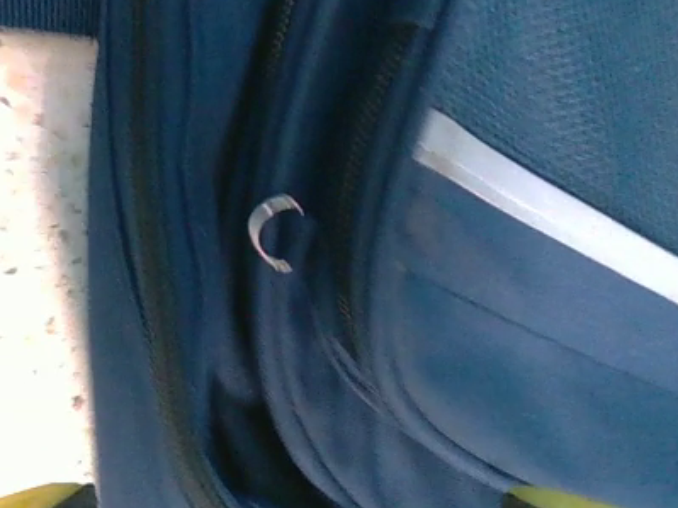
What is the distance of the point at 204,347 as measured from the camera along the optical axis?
0.14 metres

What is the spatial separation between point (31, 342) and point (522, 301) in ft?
0.36

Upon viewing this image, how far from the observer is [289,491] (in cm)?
15.5

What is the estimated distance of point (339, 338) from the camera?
5.66 inches

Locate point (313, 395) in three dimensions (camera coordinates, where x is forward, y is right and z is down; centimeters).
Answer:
(14.7, -0.6, 3.1)

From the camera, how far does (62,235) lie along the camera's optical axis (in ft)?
0.46

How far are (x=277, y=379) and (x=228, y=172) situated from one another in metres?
0.05

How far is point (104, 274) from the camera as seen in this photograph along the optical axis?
13.6 centimetres

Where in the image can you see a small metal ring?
[276,231]

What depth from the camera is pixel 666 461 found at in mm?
184

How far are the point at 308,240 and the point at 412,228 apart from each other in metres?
0.02

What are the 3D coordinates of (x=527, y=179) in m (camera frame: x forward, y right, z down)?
(0.149, 0.041, -0.016)

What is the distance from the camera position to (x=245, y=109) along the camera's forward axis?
13.6 centimetres

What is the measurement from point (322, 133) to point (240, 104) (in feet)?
0.06

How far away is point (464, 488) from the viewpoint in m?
0.17
